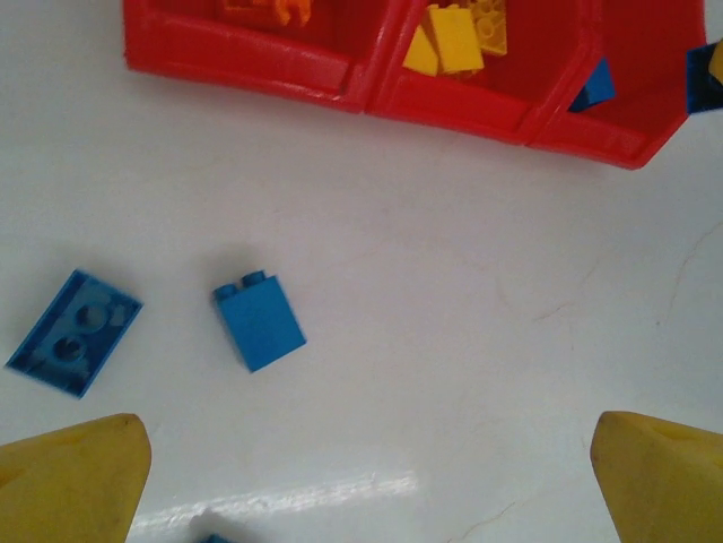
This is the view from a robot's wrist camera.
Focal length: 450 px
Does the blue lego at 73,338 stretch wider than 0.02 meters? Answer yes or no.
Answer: yes
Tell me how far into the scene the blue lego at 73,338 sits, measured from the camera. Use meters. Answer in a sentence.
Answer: Its depth is about 0.190 meters.
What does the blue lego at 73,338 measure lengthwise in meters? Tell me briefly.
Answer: Estimated 0.047 meters.
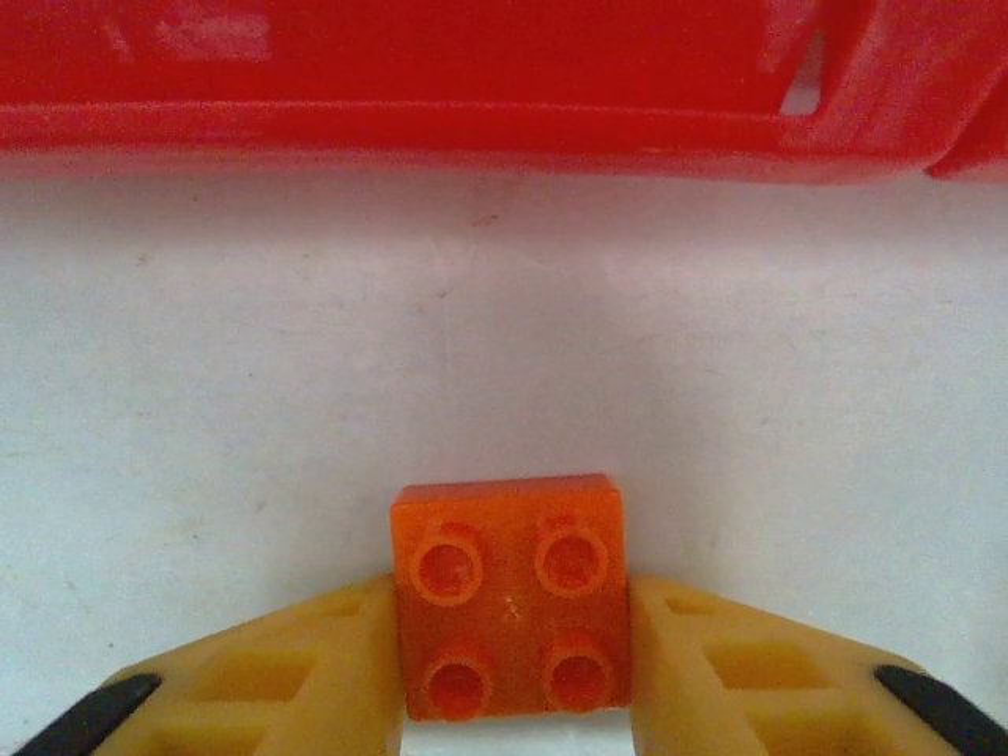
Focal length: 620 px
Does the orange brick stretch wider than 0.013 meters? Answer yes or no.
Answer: yes
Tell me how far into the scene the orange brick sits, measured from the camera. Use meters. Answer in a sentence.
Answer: Its depth is about 0.084 meters.
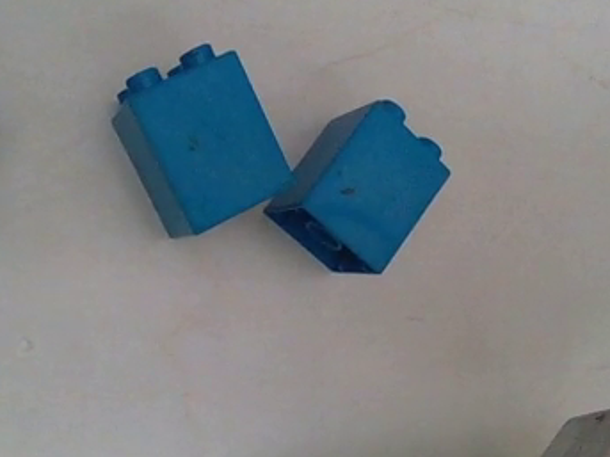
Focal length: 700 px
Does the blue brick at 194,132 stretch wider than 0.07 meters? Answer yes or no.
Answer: no
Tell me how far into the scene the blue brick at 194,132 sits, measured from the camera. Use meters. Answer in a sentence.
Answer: Its depth is about 0.177 meters.
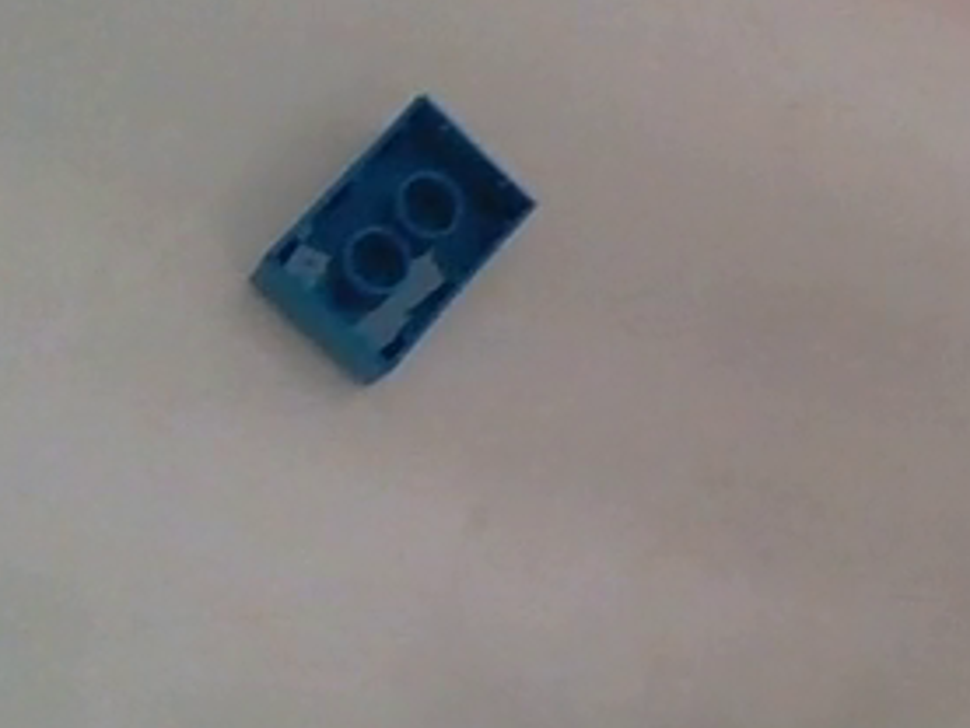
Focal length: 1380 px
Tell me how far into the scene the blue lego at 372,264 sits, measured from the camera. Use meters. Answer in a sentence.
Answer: Its depth is about 0.266 meters.
